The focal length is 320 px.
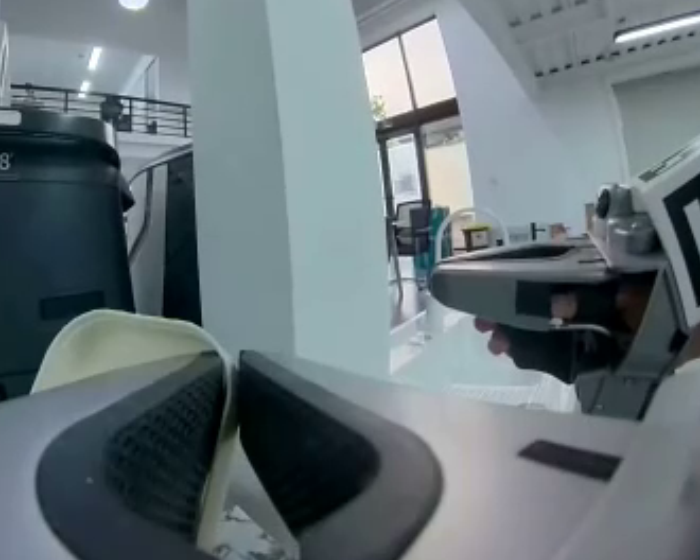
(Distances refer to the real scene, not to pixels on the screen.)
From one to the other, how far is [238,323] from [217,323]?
0.066 metres

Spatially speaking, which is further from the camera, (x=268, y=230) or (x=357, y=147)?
(x=357, y=147)

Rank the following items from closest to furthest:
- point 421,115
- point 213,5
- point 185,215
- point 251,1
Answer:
1. point 251,1
2. point 213,5
3. point 185,215
4. point 421,115

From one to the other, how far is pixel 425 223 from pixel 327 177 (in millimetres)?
3894

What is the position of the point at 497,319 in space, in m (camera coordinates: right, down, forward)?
(0.081, 0.023, 0.189)

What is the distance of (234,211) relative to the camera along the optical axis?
16.28 inches

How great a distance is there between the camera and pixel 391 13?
183.74 inches

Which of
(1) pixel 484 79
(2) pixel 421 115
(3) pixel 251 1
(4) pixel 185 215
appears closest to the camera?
(3) pixel 251 1

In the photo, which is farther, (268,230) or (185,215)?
(185,215)

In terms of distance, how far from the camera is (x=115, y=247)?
1.607 feet

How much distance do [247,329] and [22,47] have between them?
6306 mm

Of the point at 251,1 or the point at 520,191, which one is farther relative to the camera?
the point at 520,191

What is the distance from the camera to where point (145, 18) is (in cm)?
324.7

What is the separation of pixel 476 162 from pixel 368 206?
189.97 inches

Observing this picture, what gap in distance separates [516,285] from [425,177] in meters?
5.952

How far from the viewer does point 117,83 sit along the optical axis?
3937 millimetres

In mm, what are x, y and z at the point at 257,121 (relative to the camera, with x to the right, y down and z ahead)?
(-105, -194, 352)

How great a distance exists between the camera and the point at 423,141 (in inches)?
219.65

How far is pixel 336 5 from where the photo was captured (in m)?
0.404

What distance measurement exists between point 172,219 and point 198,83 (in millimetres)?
421

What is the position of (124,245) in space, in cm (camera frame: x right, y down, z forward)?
(-43.5, -5.0, 52.4)

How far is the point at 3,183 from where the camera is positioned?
0.280m

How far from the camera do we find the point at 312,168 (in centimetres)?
37.7
